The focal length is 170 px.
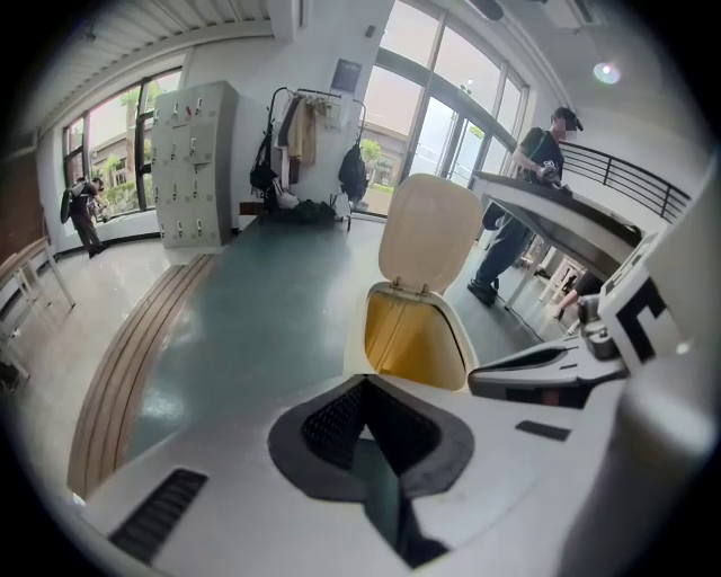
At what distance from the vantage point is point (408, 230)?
0.306m

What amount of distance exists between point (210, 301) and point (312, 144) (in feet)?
6.339

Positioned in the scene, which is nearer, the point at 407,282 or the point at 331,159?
the point at 407,282

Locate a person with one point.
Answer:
[543,151]

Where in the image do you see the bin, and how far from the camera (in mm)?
(414,336), 447 mm

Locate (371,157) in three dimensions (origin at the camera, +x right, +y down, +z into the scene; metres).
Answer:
(0.128, -1.964, 2.153)

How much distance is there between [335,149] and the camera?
1716 mm

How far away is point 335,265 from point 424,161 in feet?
8.356

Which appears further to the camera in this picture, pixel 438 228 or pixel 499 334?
pixel 499 334

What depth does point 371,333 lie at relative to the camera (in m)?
0.455

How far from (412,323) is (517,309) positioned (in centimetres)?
161.5

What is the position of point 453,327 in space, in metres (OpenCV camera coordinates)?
(0.183, 0.078, 0.315)

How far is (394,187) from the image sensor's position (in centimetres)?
253.3

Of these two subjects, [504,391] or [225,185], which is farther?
[225,185]

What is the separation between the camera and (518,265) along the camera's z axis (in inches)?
126.09

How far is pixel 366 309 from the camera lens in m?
0.286

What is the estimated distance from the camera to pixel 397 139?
2.040 metres

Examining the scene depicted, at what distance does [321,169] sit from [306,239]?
106.8cm

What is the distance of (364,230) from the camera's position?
6.983 feet
